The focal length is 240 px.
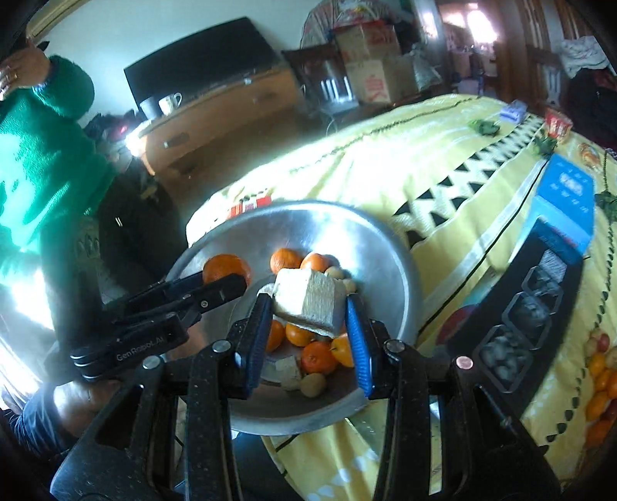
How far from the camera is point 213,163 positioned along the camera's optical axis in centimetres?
104.1

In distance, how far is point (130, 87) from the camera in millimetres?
813

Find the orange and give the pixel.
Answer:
(226, 267)

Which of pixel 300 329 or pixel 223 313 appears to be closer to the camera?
pixel 300 329

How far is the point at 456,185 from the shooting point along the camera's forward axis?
392mm

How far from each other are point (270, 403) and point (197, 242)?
22.8 cm

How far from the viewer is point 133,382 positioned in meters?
0.05

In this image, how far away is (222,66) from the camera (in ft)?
3.21

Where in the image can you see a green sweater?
[42, 153]

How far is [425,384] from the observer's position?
0.183ft

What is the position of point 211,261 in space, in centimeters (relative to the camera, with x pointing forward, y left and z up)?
(20.6, 8.5, -1.5)

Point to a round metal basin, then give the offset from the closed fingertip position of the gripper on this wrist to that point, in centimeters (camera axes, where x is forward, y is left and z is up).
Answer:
(390,262), offset (11.2, -9.0, 1.8)

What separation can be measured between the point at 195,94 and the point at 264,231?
1.07 metres

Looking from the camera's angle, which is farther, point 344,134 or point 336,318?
point 344,134

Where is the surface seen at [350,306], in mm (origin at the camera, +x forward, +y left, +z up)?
(109, -22, -30)

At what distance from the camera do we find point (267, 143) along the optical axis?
113.6 cm

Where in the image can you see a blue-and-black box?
(558, 215)

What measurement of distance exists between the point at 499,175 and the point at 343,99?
4.222ft

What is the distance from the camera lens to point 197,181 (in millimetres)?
1050

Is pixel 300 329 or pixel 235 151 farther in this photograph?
pixel 235 151

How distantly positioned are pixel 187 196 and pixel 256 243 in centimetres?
92.5
